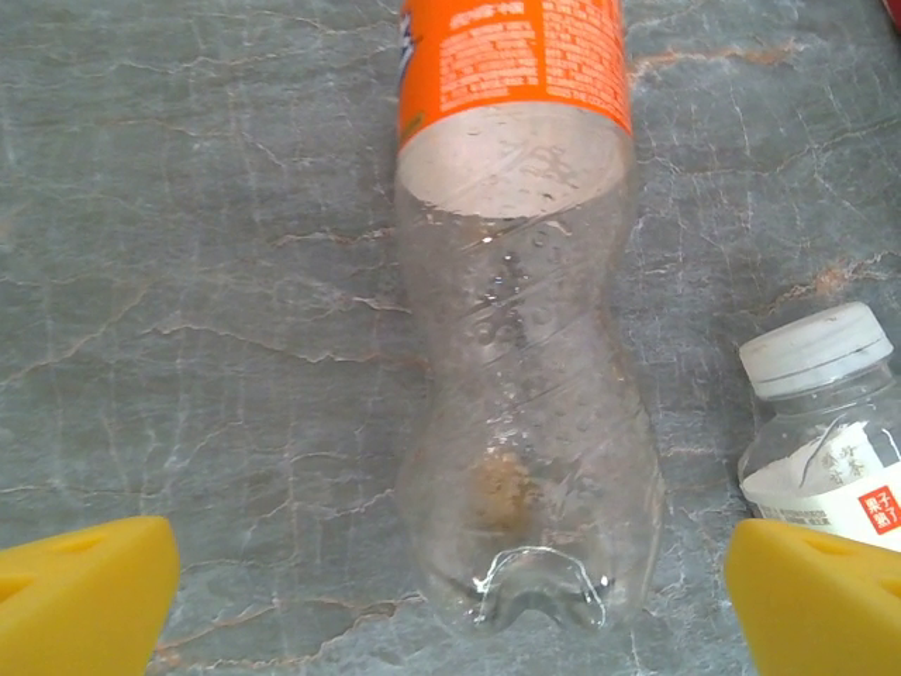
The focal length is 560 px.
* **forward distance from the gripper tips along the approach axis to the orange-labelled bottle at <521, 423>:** 4.2cm.
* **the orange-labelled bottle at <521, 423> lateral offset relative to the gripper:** Right 1.7cm.
